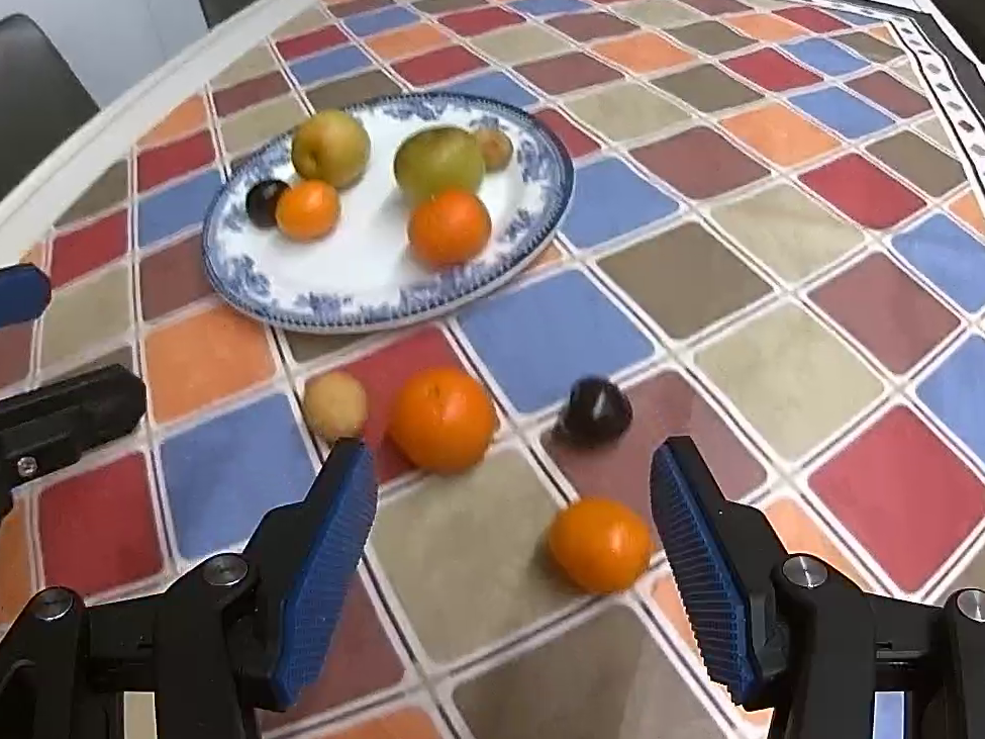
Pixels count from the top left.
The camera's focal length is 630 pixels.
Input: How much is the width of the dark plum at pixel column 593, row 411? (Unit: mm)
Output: It measures about 25 millimetres.
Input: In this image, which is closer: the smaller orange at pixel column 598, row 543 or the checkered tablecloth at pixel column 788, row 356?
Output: It looks like the smaller orange is nearer.
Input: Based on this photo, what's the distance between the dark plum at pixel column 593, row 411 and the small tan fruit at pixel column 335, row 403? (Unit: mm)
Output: About 99 millimetres apart.
